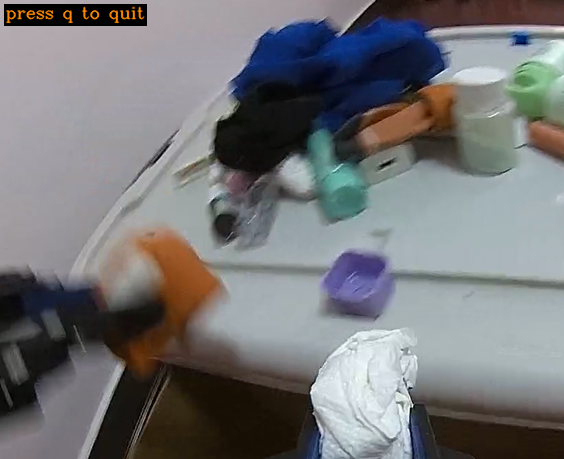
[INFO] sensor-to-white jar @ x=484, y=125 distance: 252mm.
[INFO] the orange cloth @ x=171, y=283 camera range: 176mm.
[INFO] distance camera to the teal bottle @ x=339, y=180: 282mm.
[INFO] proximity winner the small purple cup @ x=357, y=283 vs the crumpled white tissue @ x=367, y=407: The crumpled white tissue.
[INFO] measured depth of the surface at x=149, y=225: 417mm.
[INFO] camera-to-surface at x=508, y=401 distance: 161mm.
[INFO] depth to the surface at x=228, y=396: 377mm.
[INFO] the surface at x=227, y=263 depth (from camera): 315mm.
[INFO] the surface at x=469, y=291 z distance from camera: 210mm.
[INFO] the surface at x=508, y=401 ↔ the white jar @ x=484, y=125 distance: 178mm.
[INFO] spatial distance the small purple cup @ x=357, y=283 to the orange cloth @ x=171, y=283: 107mm.
